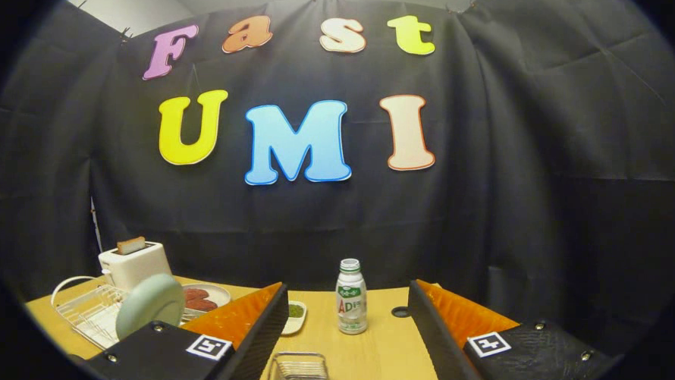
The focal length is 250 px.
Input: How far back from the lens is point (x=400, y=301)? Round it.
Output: 57 cm
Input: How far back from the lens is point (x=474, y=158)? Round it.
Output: 73 cm
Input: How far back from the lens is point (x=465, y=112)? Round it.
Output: 74 cm
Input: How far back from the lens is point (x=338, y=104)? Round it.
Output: 77 cm
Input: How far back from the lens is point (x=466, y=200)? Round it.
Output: 75 cm
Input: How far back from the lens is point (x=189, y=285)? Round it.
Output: 58 cm
